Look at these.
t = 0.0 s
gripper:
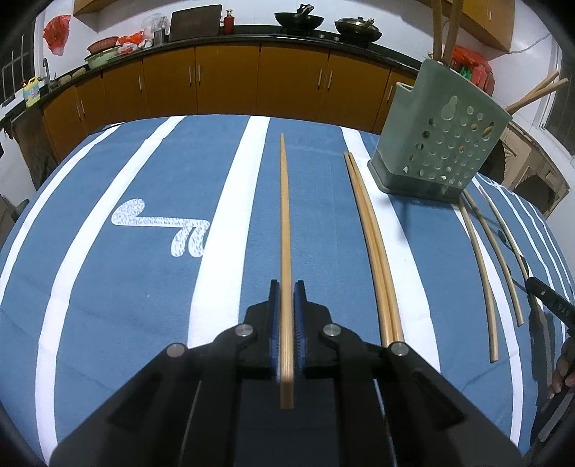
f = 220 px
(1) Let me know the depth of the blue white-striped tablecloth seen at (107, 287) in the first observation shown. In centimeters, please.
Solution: 11.2
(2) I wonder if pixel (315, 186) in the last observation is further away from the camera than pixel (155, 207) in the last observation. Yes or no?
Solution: Yes
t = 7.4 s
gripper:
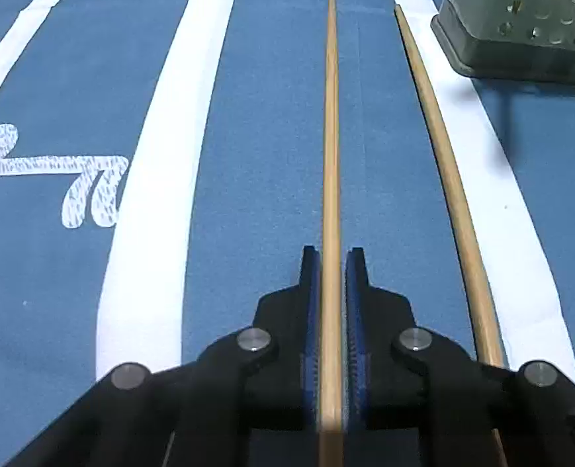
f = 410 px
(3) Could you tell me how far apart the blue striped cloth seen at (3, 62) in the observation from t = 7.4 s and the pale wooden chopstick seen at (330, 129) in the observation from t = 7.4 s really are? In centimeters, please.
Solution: 20.6
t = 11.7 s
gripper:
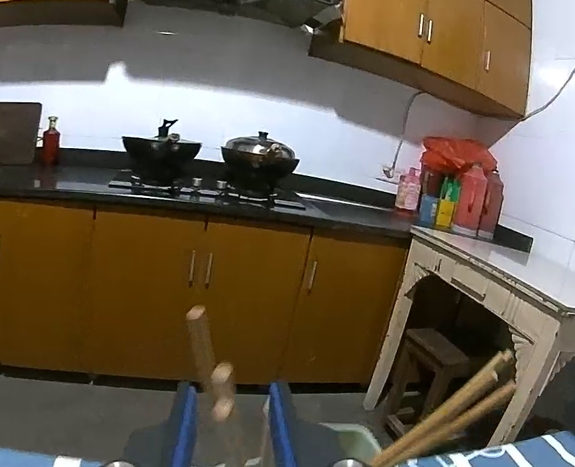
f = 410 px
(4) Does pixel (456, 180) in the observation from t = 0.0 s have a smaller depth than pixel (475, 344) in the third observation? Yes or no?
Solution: Yes
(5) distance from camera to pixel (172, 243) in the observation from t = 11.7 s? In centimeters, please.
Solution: 134.7
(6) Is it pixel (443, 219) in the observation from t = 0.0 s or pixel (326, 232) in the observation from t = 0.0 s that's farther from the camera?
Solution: pixel (443, 219) in the observation from t = 0.0 s
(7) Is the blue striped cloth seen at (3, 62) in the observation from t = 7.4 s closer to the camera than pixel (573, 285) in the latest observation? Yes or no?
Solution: Yes
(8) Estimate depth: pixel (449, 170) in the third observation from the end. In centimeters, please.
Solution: 18.7
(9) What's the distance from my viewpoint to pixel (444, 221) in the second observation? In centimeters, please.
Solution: 14.4
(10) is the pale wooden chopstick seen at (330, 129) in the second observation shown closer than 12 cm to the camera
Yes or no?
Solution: No
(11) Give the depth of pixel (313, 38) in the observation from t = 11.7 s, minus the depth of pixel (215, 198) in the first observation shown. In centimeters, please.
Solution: 169.4
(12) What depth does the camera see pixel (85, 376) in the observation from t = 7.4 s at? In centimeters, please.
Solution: 11.4
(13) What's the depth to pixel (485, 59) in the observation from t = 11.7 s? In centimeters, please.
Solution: 175.8
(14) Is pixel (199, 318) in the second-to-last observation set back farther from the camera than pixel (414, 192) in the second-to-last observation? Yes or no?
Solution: No
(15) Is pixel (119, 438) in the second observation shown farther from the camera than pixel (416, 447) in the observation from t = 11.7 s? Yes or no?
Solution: No
